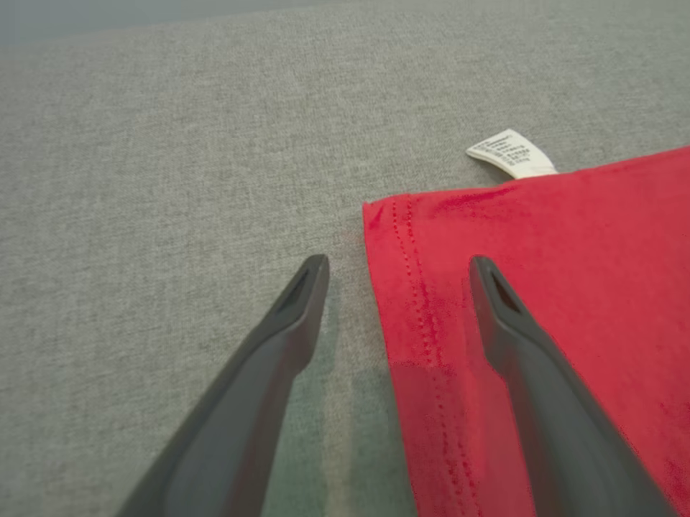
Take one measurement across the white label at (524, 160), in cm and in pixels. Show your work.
True size ≈ 3.1 cm
Edge pixels: (485, 140), (552, 174)
Apparent size = √((552 − 485)² + (174 − 140)²) = 75 px
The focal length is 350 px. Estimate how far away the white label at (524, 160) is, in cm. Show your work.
Depth = focal length × true size ÷ apparent size = 350 × 3.1 ÷ 75 = 14.5 cm
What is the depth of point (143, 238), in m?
0.12
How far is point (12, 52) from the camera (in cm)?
17.6
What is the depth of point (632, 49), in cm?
19.0
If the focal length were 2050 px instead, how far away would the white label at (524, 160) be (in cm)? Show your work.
Depth = focal length × true size ÷ apparent size = 2050 × 3.1 ÷ 75 = 84.7 cm
